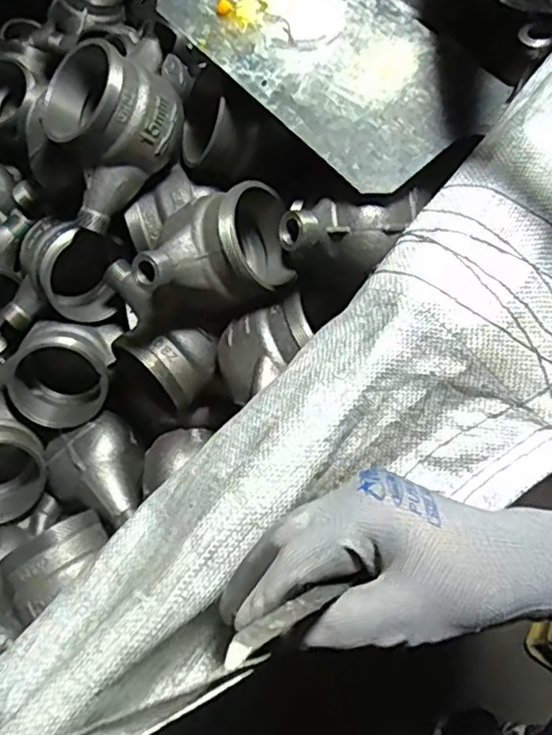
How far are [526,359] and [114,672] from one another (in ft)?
0.87

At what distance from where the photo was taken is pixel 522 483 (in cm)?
35.1

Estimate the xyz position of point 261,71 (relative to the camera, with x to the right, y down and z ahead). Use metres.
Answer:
(-0.010, -0.204, 0.445)

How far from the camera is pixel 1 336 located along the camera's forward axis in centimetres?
59.1

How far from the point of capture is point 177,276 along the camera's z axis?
440 mm

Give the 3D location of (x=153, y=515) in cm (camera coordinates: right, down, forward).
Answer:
(-6.9, 8.3, 37.0)

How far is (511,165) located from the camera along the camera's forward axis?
0.38 metres

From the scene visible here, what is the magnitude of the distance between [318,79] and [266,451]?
10.25 inches

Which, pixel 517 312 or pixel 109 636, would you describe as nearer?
pixel 109 636

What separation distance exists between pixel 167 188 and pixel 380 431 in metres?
0.29

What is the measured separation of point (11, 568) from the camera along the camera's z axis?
49.0cm

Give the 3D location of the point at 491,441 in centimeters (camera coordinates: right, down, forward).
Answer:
(11.9, 4.0, 36.7)

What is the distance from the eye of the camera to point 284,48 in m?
0.45

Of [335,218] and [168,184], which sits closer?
[335,218]

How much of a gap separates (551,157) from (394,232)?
10.0 cm

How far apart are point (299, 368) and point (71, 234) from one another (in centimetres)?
27.1

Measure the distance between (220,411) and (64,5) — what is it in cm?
59.0

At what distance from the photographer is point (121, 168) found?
0.49 metres

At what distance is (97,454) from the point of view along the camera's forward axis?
55.3 cm

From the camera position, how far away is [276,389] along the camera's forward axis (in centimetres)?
36.8

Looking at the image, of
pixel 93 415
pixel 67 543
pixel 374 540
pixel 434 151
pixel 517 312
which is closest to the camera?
pixel 374 540

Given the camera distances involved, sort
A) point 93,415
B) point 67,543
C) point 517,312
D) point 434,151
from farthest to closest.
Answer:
1. point 93,415
2. point 67,543
3. point 434,151
4. point 517,312
